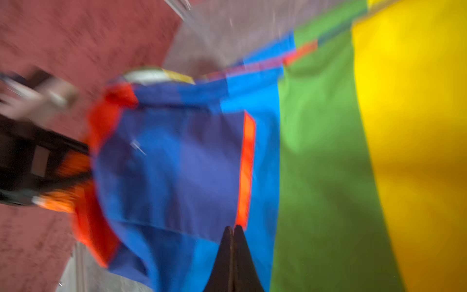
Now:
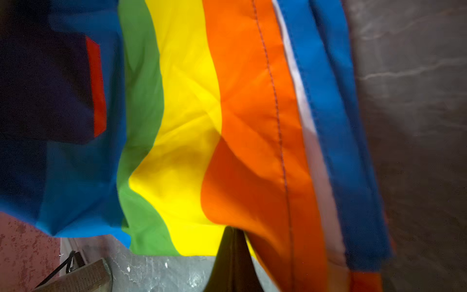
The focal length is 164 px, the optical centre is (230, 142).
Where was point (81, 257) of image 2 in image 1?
out of view
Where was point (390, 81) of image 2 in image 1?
out of view
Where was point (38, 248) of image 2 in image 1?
[45, 269]
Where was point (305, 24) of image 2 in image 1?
out of view
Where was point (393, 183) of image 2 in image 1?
out of view
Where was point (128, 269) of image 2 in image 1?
out of view
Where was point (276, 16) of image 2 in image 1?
out of view
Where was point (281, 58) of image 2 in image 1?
out of view
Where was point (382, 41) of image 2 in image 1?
out of view
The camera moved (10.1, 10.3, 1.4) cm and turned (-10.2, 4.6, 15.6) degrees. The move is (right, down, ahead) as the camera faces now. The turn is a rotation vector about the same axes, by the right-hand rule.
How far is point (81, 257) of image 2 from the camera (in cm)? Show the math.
Same point in image 1: out of view, so can't triangulate
Depth ≈ 37.1 cm
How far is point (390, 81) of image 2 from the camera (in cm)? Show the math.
Same point in image 1: out of view, so can't triangulate
Depth ≈ 6.7 cm
